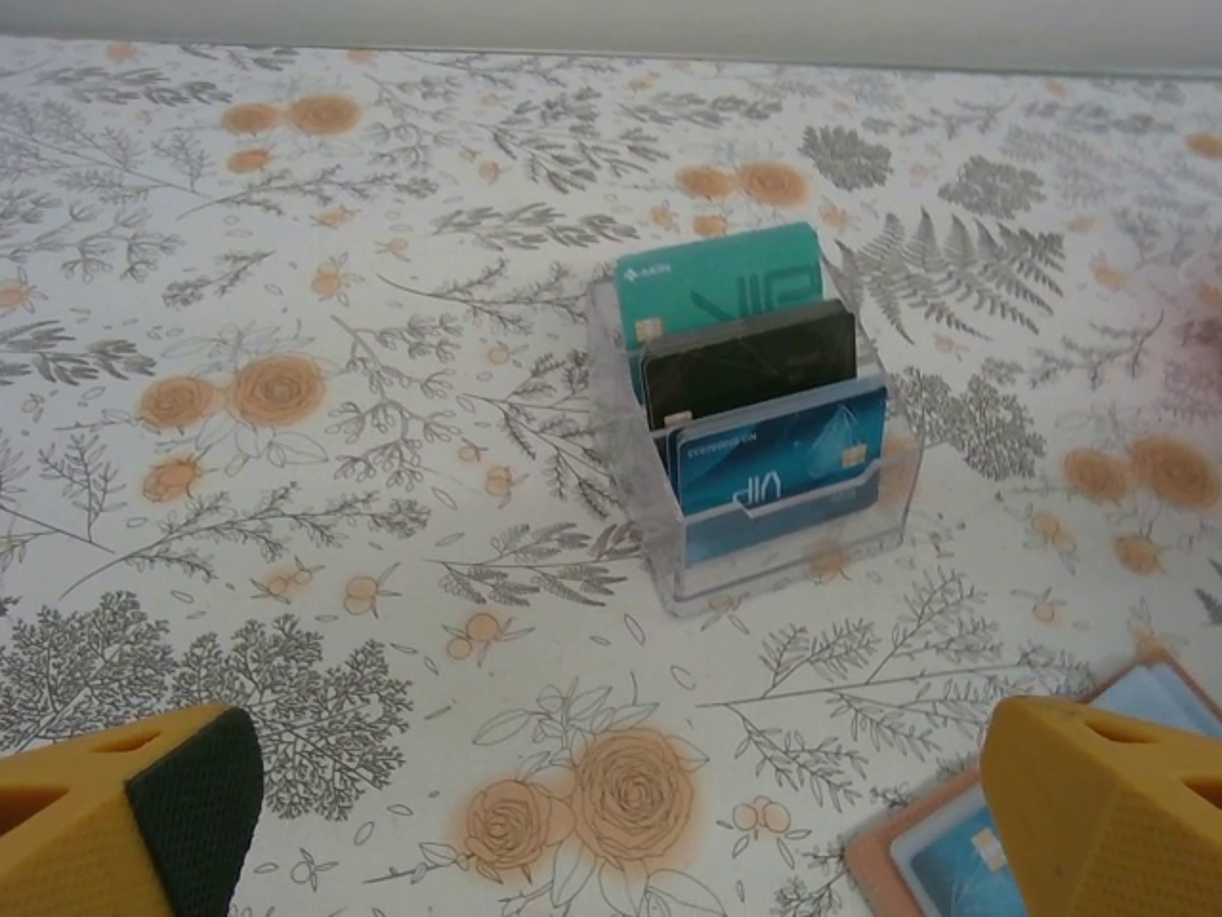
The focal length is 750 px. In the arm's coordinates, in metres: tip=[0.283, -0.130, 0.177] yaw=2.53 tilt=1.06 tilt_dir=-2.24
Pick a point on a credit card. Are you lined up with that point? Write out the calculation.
Credit card: pixel (701, 373)
Spot straight below the gripper: (566, 886)
Gap right in the picture ≈ 0.043 m
Gap up in the picture ≈ 0.161 m
Picture right, in the arm's axes = (cos(yaw), sin(yaw)) = (cos(2.53), sin(2.53)) = (-0.819, 0.574)
Picture up, in the arm's axes = (-sin(yaw), cos(yaw)) = (-0.574, -0.819)
Move = gap right · picture right + gap up · picture up = 0.043 · (-0.819, 0.574) + 0.161 · (-0.574, -0.819) = (-0.128, -0.107) m
Target = tip + move = (0.283, -0.130) + (-0.128, -0.107) = (0.155, -0.237) m
Distance to move = √((-0.128)² + (-0.107)²) = 0.167 m
Lined up (within 0.02 m)? 0.167 ≥ 0.02, so no
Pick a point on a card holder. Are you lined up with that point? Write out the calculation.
Card holder: pixel (718, 554)
Spot straight below the gripper: (566, 886)
Gap right in the picture ≈ 0.053 m
Gap up in the picture ≈ 0.108 m
Picture right, in the arm's axes = (cos(yaw), sin(yaw)) = (cos(2.53), sin(2.53)) = (-0.819, 0.574)
Picture up, in the arm's axes = (-sin(yaw), cos(yaw)) = (-0.574, -0.819)
Move = gap right · picture right + gap up · picture up = 0.053 · (-0.819, 0.574) + 0.108 · (-0.574, -0.819) = (-0.105, -0.058) m
Target = tip + move = (0.283, -0.130) + (-0.105, -0.058) = (0.178, -0.188) m
Distance to move = √((-0.105)² + (-0.058)²) = 0.120 m
Lined up (within 0.02 m)? 0.120 ≥ 0.02, so no
